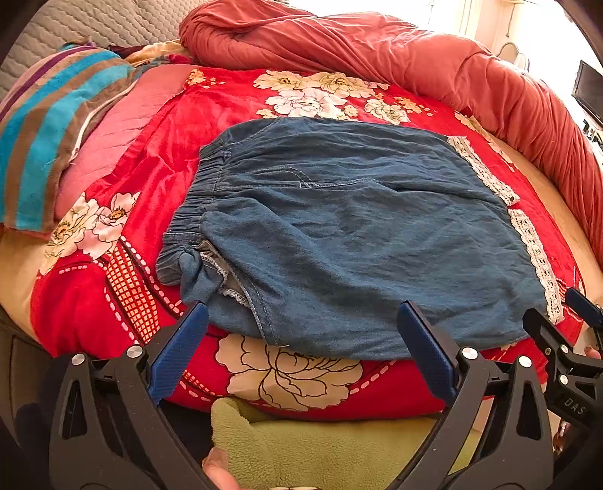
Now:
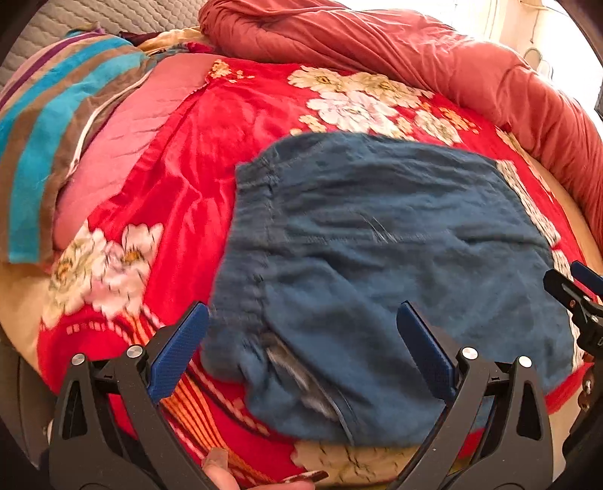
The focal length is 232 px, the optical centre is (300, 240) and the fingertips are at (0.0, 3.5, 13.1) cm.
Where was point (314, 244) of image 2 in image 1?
[248, 189]
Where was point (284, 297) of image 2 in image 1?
[219, 218]
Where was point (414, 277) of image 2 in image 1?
[334, 211]
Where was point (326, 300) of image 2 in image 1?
[249, 219]
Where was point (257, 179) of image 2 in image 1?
[214, 154]
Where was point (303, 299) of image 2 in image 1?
[232, 219]
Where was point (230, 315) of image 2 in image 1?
[179, 234]
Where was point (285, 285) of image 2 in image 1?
[222, 212]
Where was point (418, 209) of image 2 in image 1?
[345, 165]
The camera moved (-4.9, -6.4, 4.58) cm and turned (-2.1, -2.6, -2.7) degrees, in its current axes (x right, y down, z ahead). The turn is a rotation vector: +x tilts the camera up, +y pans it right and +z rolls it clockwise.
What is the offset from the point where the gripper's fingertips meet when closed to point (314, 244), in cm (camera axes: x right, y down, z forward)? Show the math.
In image 1: (248, 189)
Lens distortion: small
Corrected for the turn = (248, 189) rotated by (2.1, 2.6, 2.7) degrees = (261, 178)
Disparity in y = 178 - 244 = -66 px
Pixels from centre = 178 - 240 = -62 px
Depth = (focal length × move down - pixels from centre × move ahead) / disparity = (232 × (-6.4) - (-62) × 4.58) / (-66) = (-1484.8 - (-283.96)) / (-66) = -1200.84 / (-66) = 18.2 cm
Right of the camera = (x - centre x) × depth / focal length = (314 - 300) × 18.2 / 232 = 1.1 cm
Down from the camera = (y - centre y) × depth / focal length = (244 - 240) × 18.2 / 232 = 0.3 cm
Offset = (right, down, depth) - fingertips = (1.1, 0.3, 18.2) - (0.0, 3.5, 13.1) = (1.1, -3.2, 5.1) cm
Between the fingers? no
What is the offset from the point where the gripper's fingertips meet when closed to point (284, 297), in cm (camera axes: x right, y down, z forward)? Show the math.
In image 1: (219, 218)
Lens distortion: small
Corrected for the turn = (219, 218) rotated by (2.1, 2.6, 2.7) degrees = (232, 206)
Disparity in y = 206 - 297 = -91 px
Pixels from centre = 206 - 240 = -34 px
Depth = (focal length × move down - pixels from centre × move ahead) / disparity = (232 × (-6.4) - (-34) × 4.58) / (-91) = (-1484.8 - (-155.72)) / (-91) = -1329.08 / (-91) = 14.6 cm
Right of the camera = (x - centre x) × depth / focal length = (284 - 300) × 14.6 / 232 = -1.0 cm
Down from the camera = (y - centre y) × depth / focal length = (297 - 240) × 14.6 / 232 = 3.6 cm
Offset = (right, down, depth) - fingertips = (-1.0, 3.6, 14.6) - (0.0, 3.5, 13.1) = (-1.0, 0.1, 1.5) cm
Between the fingers? maybe
